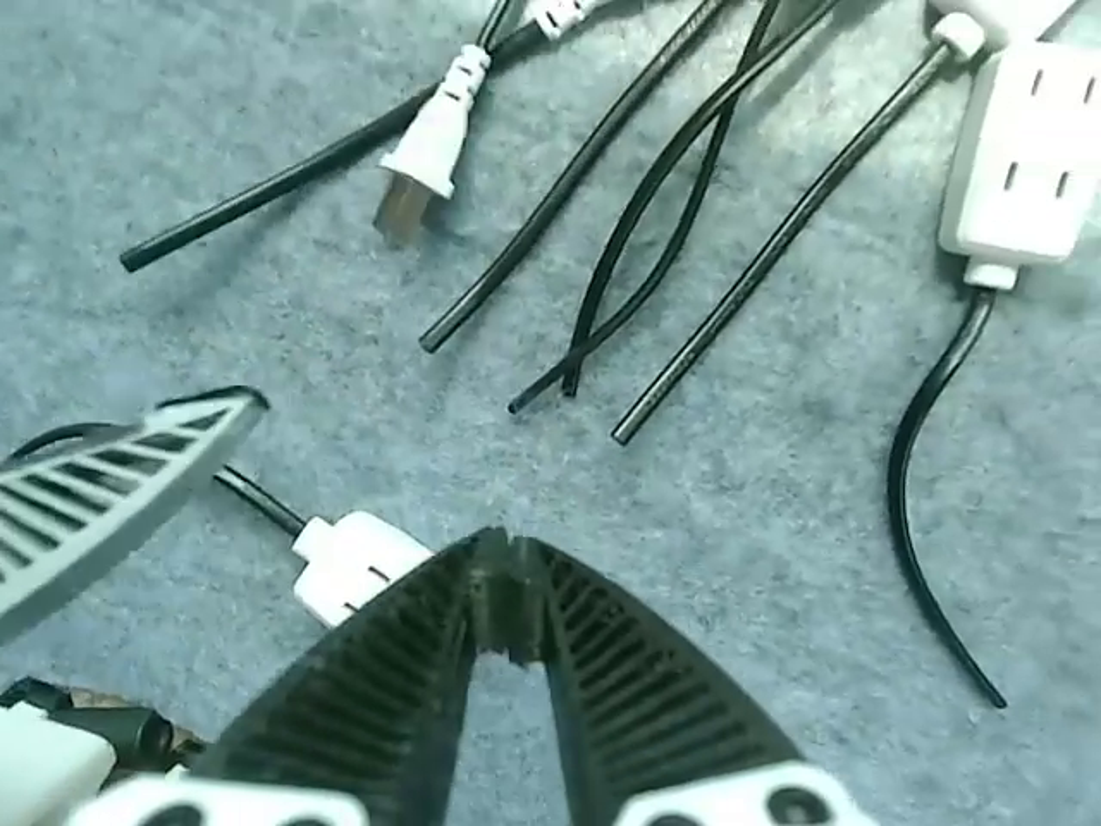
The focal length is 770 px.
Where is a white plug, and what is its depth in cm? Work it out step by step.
Location: (353, 565)
Edge pixels: (295, 593), (389, 524)
Size in pixels = sqrt((389 - 295)**2 + (593 - 524)**2) = 117 px
Actual size ~ 3.1 cm
Depth = focal length * actual size / size in pixels = 770 * 3.1 / 117 = 20.4 cm
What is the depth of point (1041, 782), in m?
0.225
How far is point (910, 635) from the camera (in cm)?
22.3
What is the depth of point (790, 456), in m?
0.219
